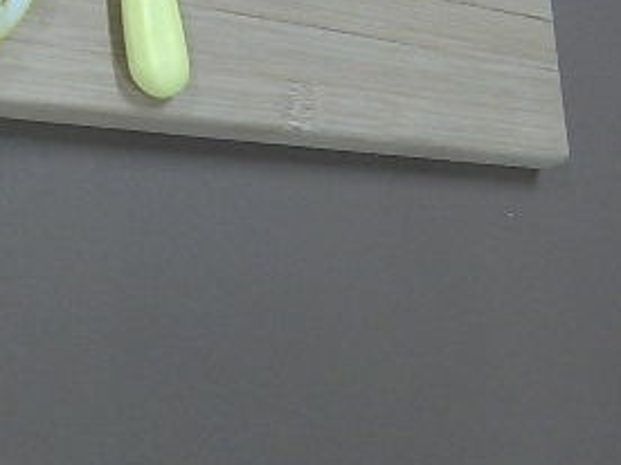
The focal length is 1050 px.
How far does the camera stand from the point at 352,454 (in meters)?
0.381

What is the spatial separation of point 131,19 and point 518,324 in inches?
8.35

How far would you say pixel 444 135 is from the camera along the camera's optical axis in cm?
41.6

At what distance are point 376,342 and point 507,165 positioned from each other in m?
0.107

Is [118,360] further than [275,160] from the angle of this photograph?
No

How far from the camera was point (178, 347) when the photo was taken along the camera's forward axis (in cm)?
34.6

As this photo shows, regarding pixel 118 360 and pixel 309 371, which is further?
pixel 309 371

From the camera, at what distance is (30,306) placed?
1.039 feet

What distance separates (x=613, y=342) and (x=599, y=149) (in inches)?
3.55

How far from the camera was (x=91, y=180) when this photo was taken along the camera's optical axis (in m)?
0.337

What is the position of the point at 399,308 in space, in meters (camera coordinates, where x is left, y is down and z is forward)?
(-0.034, 0.029, 0.407)

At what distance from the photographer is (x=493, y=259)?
44.3 cm

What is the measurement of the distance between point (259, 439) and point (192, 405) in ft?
0.094

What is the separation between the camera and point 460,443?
413 millimetres

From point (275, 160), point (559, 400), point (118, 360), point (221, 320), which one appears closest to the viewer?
point (118, 360)

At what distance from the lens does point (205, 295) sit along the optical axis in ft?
1.167

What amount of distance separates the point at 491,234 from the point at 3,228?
213 mm

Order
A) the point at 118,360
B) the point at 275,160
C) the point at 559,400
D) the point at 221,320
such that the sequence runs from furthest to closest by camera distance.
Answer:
the point at 559,400 → the point at 275,160 → the point at 221,320 → the point at 118,360

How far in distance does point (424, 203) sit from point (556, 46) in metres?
0.123

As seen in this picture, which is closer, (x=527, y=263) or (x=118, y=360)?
(x=118, y=360)

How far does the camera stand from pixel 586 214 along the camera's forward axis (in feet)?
1.586

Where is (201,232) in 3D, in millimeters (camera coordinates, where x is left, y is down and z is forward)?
(38, 0, 359)

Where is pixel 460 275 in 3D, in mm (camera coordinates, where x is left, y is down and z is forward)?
(-60, 17, 430)
